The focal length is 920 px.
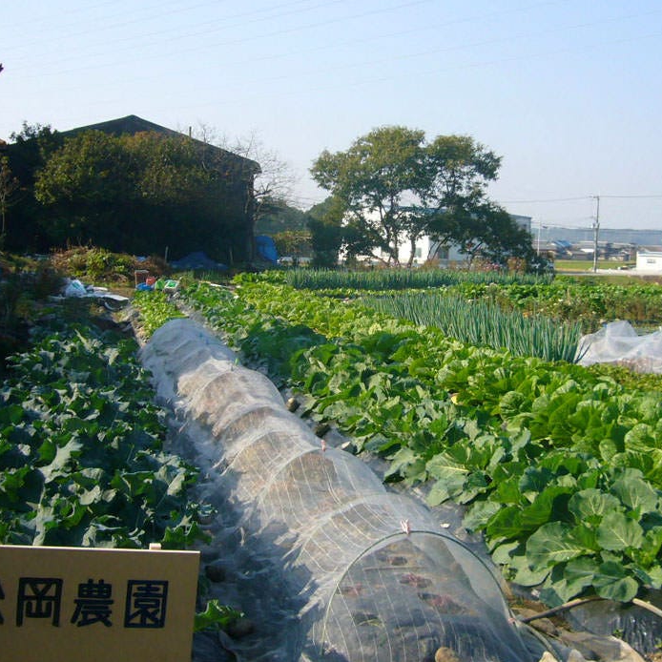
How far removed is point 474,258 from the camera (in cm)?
3894

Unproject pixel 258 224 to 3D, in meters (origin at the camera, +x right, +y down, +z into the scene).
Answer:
(-4.71, -6.95, 60.52)

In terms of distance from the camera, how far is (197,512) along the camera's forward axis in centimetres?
435

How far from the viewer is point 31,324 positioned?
13592 millimetres

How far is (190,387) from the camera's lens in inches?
332

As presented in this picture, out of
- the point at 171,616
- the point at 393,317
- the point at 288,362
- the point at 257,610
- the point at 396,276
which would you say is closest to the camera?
the point at 171,616

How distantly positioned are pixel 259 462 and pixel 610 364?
8.27m

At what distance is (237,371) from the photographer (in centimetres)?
814

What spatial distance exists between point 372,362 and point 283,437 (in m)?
2.83

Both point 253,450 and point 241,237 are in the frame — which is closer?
point 253,450

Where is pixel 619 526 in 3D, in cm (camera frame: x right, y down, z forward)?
(139, 94, 446)

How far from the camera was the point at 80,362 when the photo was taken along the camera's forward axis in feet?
27.9

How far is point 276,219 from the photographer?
56.1m

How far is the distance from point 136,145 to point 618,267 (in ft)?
176

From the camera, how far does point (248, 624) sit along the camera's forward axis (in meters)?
4.36

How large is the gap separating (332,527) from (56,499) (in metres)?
1.37

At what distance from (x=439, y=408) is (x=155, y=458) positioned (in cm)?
253

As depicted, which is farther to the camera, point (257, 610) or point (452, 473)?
point (452, 473)

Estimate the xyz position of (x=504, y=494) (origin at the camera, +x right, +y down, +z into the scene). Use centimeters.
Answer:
(94, 88, 500)

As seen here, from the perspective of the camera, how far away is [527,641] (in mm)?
4157

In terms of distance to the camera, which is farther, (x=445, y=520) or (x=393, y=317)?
(x=393, y=317)

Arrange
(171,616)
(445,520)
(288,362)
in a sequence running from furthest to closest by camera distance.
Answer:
(288,362) > (445,520) > (171,616)

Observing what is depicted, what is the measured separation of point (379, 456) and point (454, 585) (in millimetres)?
2742
